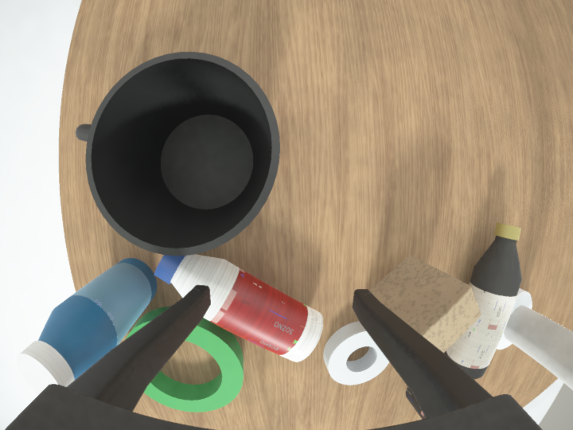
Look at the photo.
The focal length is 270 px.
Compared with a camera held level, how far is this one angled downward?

79°

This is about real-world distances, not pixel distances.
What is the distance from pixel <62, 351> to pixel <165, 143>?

6.3 inches

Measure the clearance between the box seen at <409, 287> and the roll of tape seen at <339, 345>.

0.4 inches

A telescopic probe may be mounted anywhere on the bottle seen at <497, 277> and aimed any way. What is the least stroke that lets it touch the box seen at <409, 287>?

2.2 inches

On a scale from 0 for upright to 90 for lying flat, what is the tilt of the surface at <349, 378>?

90°

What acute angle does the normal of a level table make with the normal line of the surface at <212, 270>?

56°

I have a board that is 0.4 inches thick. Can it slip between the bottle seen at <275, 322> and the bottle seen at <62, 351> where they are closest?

yes

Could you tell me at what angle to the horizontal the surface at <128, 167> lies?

85°

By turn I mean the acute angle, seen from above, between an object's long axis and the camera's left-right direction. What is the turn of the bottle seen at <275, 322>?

34°

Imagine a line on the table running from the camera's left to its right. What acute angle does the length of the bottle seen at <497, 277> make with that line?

82°

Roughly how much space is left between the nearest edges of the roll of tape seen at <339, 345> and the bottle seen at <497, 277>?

3.1 inches

